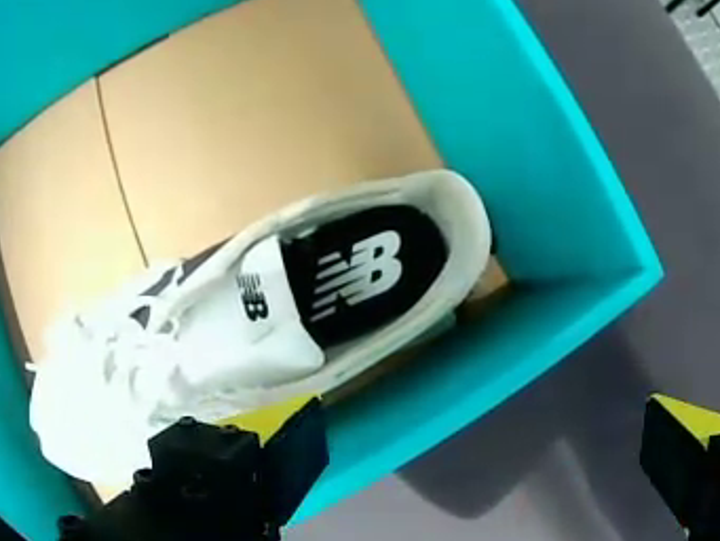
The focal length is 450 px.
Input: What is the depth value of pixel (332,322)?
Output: 220 millimetres
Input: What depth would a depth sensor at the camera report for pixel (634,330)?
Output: 288 millimetres
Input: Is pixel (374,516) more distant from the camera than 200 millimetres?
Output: yes
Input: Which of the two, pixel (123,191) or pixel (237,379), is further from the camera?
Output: pixel (123,191)
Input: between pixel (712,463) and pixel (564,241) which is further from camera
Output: pixel (564,241)
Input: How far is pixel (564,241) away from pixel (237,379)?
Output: 162 millimetres
